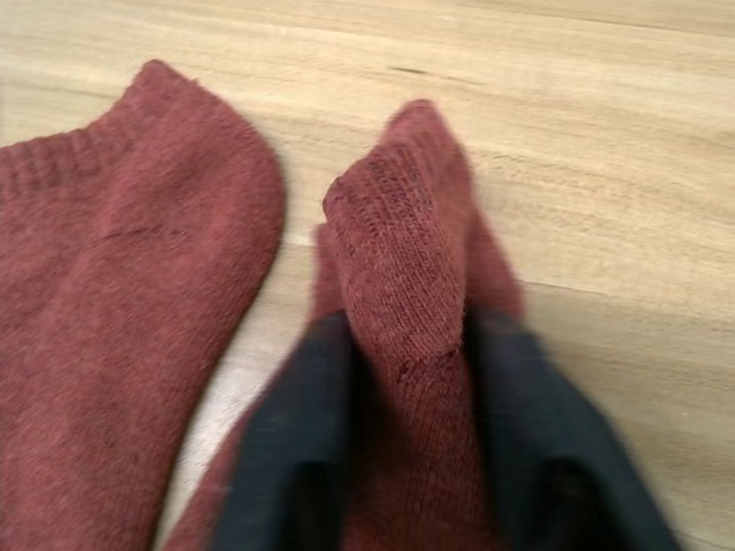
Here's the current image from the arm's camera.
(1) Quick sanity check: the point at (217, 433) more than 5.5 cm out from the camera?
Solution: Yes
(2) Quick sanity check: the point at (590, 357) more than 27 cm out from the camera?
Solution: No
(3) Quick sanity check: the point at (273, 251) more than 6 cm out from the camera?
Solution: Yes
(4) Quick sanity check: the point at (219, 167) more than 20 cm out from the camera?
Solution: No
